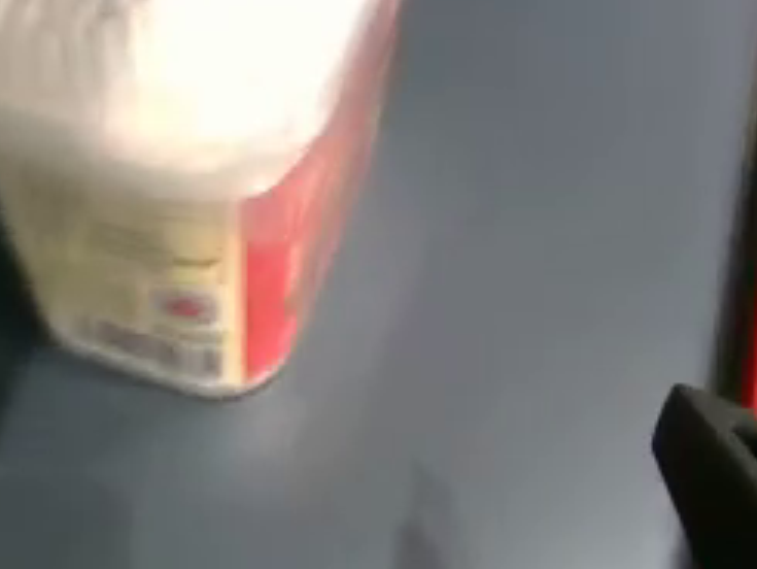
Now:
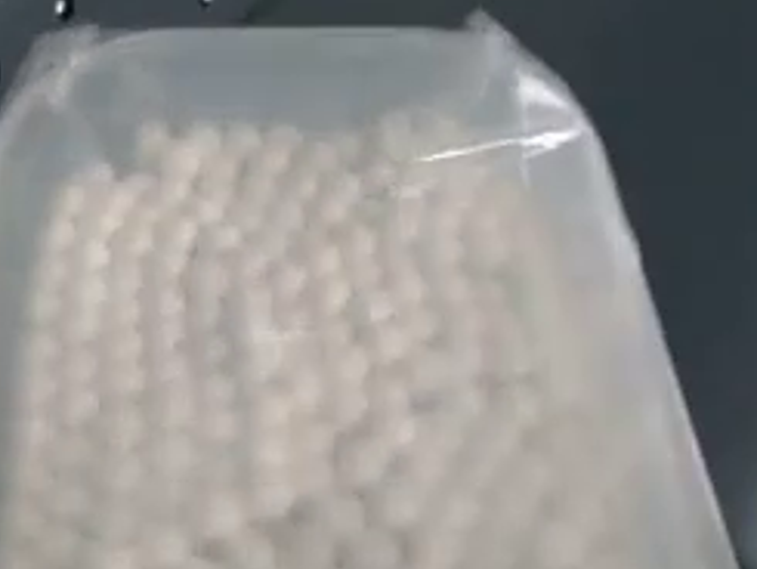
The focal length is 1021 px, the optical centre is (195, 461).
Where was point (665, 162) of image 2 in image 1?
out of view
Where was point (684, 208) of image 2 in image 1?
out of view
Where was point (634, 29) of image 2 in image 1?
out of view
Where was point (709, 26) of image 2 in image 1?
out of view
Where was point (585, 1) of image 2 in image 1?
out of view
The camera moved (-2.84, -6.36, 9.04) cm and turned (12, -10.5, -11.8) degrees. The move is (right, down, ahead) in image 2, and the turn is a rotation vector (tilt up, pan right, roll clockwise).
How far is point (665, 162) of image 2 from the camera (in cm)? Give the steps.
In image 1: out of view, so can't triangulate
Depth: about 22.2 cm
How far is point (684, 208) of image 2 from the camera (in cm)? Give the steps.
In image 1: out of view, so can't triangulate
Depth: about 21.2 cm
